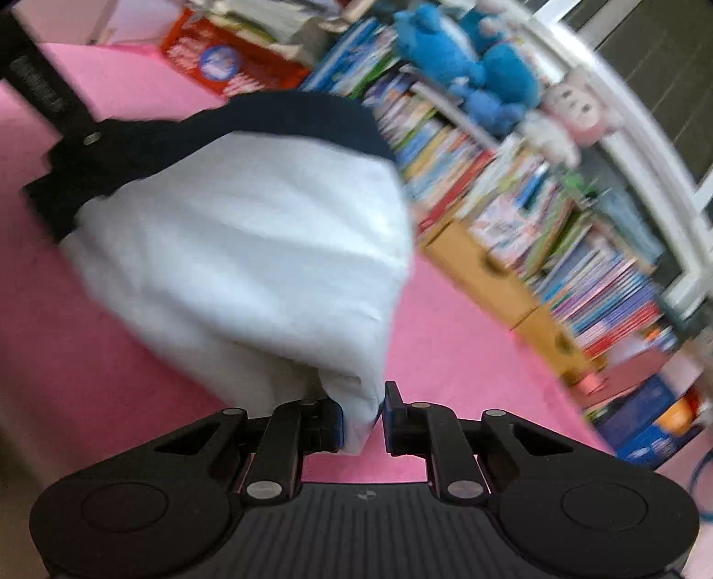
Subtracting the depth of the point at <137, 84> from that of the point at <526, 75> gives 0.13 m.
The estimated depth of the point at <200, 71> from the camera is 0.53 m.
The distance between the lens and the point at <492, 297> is 0.60 m.
